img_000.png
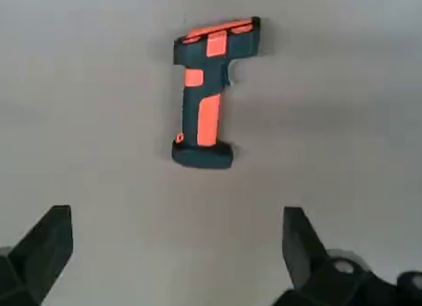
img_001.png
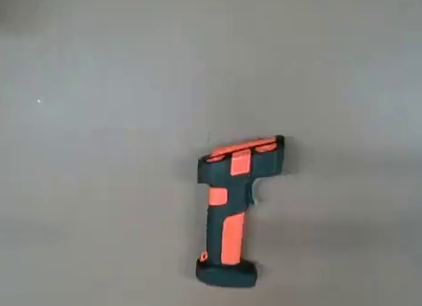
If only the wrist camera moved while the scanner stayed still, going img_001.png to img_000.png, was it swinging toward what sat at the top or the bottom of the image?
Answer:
The bottom
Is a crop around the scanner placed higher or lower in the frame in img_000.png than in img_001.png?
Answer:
Higher
